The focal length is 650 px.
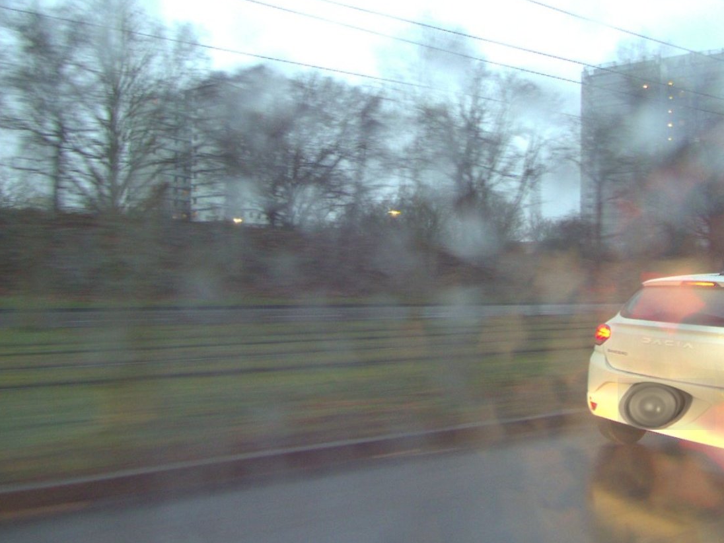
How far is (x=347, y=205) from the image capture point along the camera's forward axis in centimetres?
3587

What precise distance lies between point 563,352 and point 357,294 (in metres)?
23.4

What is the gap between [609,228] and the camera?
129ft

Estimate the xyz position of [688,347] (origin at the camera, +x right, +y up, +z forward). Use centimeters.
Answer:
(210, -47, 429)

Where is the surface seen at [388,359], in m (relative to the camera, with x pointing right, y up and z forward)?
(0.37, -1.23, 9.51)

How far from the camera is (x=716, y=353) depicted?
418 centimetres

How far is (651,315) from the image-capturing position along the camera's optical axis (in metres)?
4.48

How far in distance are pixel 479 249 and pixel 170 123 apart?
106 ft

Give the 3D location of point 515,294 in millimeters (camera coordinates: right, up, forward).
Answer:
(7495, -1105, 32229)

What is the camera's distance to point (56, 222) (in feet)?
86.6

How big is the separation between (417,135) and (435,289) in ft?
42.7

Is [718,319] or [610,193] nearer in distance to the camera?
[718,319]

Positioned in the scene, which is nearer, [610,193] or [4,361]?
[4,361]

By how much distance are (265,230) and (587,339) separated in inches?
1090

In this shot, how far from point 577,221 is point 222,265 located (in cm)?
2654

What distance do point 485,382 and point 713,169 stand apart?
147 feet

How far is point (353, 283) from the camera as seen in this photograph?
29533 mm

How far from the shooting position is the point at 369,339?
11.9 m

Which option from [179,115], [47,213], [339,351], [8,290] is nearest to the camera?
[179,115]

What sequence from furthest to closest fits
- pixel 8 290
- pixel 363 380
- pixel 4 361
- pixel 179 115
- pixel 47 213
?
1. pixel 47 213
2. pixel 8 290
3. pixel 4 361
4. pixel 363 380
5. pixel 179 115

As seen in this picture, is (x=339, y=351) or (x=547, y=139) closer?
(x=339, y=351)

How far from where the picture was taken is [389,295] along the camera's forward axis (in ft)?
93.6

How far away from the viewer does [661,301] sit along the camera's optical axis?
14.9 feet
